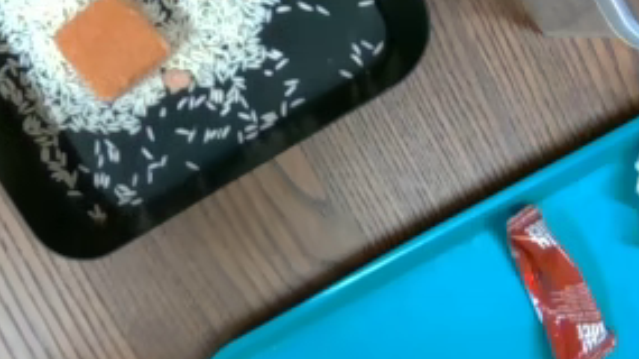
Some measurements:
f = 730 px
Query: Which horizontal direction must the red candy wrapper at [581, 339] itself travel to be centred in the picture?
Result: Left
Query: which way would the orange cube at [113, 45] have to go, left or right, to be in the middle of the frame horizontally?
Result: Right
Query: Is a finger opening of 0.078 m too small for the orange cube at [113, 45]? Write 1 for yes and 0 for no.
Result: 0
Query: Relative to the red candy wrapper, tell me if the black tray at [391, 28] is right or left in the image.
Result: Left
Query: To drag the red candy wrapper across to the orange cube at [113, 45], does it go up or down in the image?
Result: Up
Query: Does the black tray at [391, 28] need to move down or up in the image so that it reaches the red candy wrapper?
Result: Down
